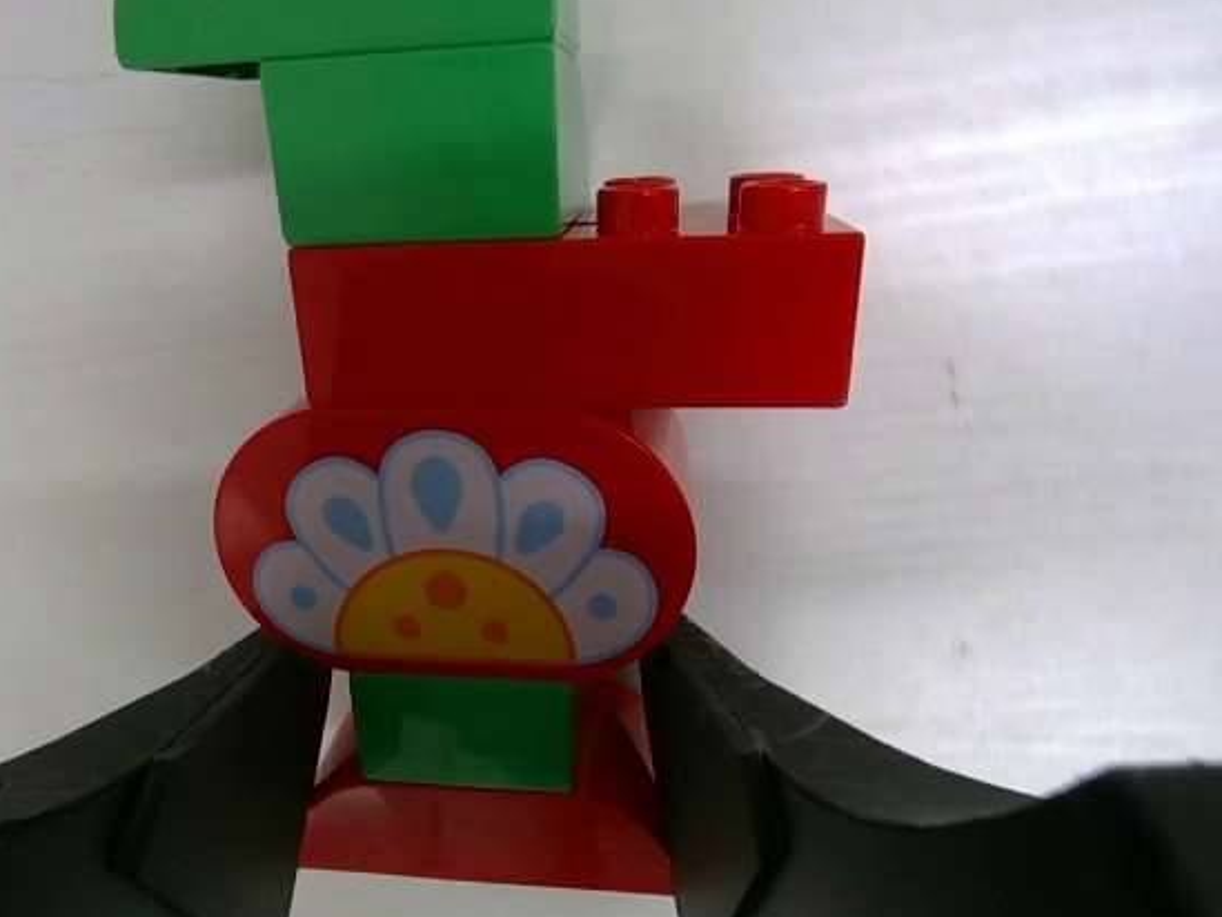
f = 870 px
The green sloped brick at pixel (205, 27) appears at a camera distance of 9.1 cm.
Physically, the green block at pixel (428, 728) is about 3.0 cm in length.
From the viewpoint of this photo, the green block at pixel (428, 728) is 12.0 cm away.
